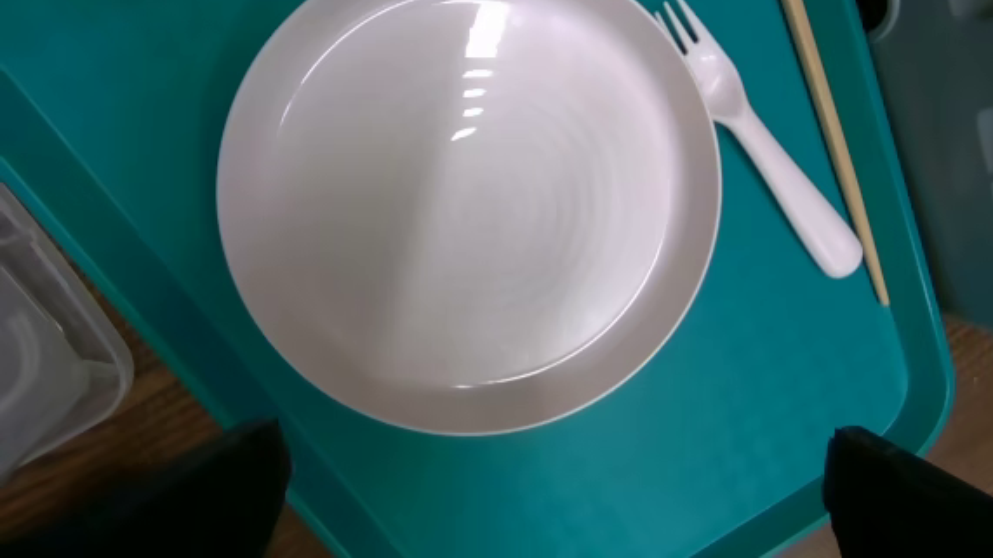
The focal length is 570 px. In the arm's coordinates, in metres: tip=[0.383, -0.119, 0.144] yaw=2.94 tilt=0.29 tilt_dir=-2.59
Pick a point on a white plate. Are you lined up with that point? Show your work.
White plate: pixel (470, 174)
Spot straight below the gripper: (480, 241)
Error right in the picture ≈ -0.003 m
Error up in the picture ≈ 0.027 m
Picture right, in the arm's axes = (cos(yaw), sin(yaw)) = (cos(2.94), sin(2.94)) = (-0.980, 0.200)
Picture up, in the arm's axes = (-sin(yaw), cos(yaw)) = (-0.200, -0.980)
Move = error right * picture right + error up * picture up = -0.003 * (-0.980, 0.200) + 0.027 * (-0.200, -0.980) = (-0.002, -0.027) m
New position = tip + move = (0.383, -0.119) + (-0.002, -0.027) = (0.381, -0.146) m
Length of the move = sqrt((-0.002)^2 + (-0.027)^2) = 0.027 m
Lined up (within 0.02 m)? 0.027 >= 0.02, so no
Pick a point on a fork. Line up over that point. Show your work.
Fork: pixel (825, 233)
Spot straight below the gripper: (480, 241)
Error right in the picture ≈ 0.158 m
Error up in the picture ≈ -0.002 m
Picture right, in the arm's axes = (cos(yaw), sin(yaw)) = (cos(2.94), sin(2.94)) = (-0.980, 0.200)
Picture up, in the arm's axes = (-sin(yaw), cos(yaw)) = (-0.200, -0.980)
Move = error right * picture right + error up * picture up = 0.158 * (-0.980, 0.200) + (-0.002) * (-0.200, -0.980) = (-0.154, 0.034) m
New position = tip + move = (0.383, -0.119) + (-0.154, 0.034) = (0.229, -0.085) m
Length of the move = sqrt((-0.154)^2 + 0.034^2) = 0.158 m
Lined up before moving (within 0.02 m)? 0.158 >= 0.02, so no
